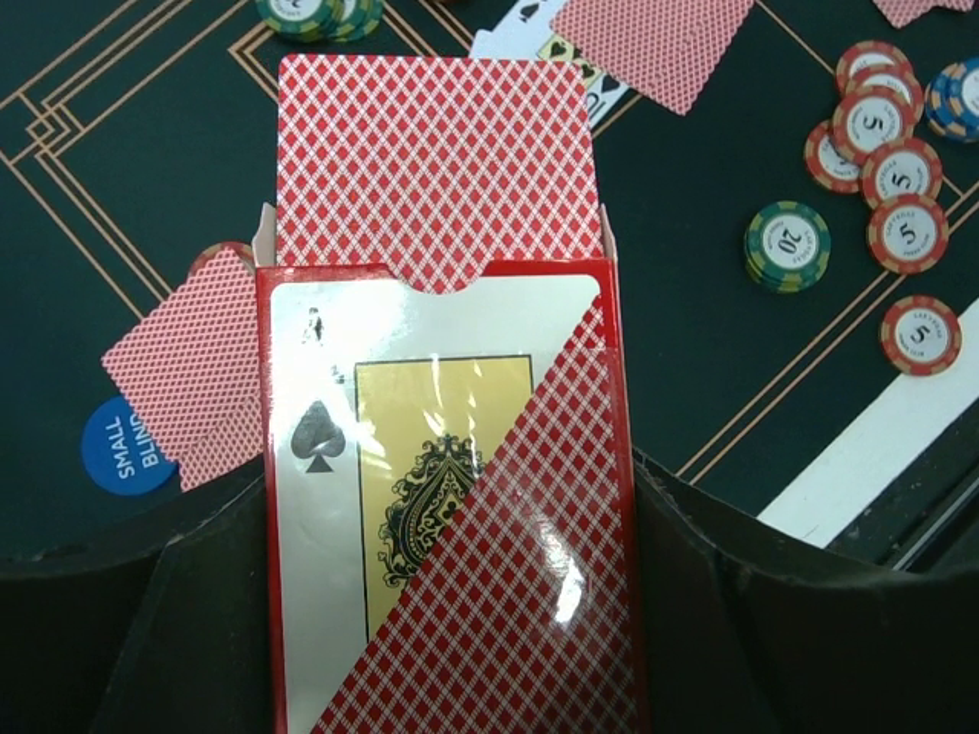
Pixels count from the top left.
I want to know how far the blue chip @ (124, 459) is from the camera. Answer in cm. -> Roughly 28.4 cm from the viewpoint.
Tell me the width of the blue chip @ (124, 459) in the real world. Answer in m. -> 0.047 m, roughly.
